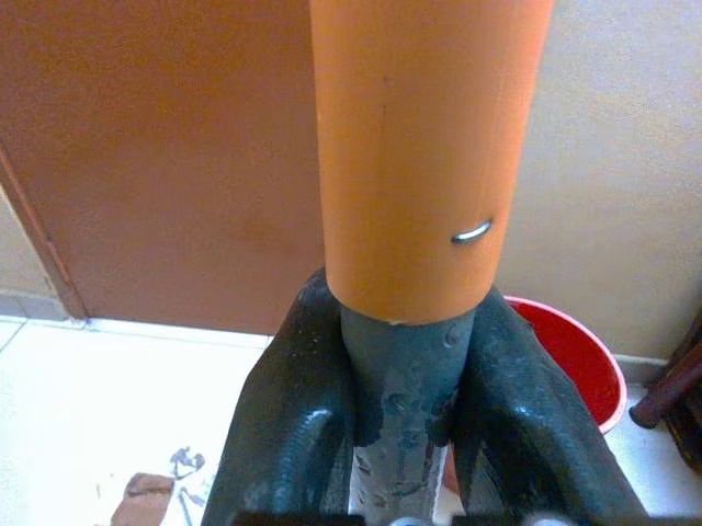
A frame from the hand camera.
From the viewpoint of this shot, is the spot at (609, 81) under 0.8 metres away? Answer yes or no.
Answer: Yes
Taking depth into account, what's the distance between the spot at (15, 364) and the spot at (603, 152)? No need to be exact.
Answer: That's roughly 1.16 metres.
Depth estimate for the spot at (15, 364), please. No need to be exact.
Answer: 0.90 metres, roughly.
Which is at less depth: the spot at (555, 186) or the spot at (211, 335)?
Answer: The spot at (555, 186) is in front.
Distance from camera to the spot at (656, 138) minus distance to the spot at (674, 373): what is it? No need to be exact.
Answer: My estimate is -0.18 metres.
